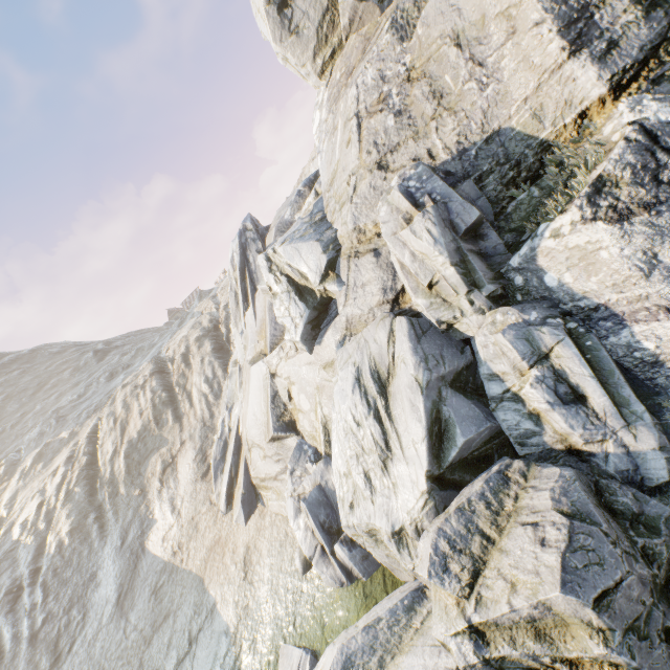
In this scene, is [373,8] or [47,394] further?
[47,394]

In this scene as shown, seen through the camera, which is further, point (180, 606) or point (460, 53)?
point (180, 606)

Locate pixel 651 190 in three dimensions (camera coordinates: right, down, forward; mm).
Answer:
(5321, -2436, 5629)

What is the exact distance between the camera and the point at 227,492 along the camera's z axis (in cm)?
1880

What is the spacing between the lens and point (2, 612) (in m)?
21.8

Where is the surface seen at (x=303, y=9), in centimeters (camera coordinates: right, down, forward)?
(-124, -1266, 1305)

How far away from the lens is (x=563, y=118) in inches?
264

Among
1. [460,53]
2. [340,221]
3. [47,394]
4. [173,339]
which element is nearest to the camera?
[460,53]

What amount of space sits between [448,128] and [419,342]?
18.8 feet

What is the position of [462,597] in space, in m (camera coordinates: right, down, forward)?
(2.00, 4.13, 5.28)

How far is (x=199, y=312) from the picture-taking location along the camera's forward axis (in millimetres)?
48562

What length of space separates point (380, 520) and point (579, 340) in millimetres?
5822

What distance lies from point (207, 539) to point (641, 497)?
62.9ft

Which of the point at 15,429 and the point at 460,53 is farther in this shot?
the point at 15,429

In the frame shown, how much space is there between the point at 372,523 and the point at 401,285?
21.0ft

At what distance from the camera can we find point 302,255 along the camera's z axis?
43.4 feet

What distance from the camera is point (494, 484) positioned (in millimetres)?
6129

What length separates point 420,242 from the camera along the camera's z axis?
774 cm

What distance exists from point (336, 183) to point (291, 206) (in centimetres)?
512

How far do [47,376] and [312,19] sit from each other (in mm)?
95294

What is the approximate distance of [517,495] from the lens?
5.79 meters

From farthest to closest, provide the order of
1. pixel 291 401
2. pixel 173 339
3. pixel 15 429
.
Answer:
pixel 15 429
pixel 173 339
pixel 291 401

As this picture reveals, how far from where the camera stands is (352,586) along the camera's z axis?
10227 mm
